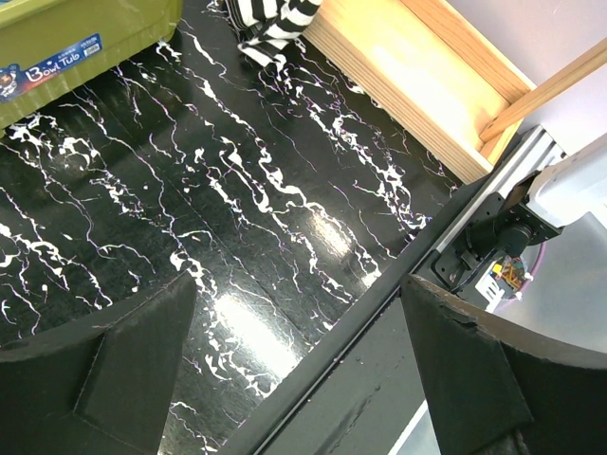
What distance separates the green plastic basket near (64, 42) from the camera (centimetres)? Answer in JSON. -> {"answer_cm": 37.2}
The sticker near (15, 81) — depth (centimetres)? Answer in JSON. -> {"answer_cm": 36.6}
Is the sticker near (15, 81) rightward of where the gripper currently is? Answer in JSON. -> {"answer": false}
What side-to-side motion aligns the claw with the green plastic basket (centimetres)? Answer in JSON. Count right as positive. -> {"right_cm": -24.5}
